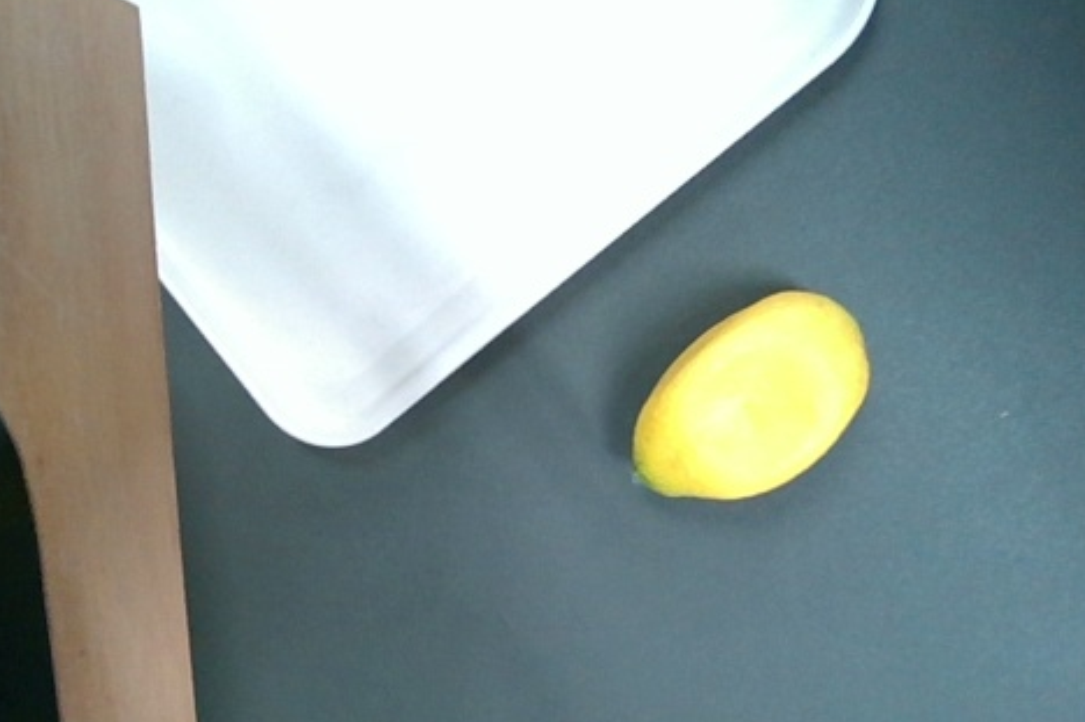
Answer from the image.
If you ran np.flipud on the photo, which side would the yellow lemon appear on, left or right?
right
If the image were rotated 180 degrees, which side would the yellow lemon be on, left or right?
left
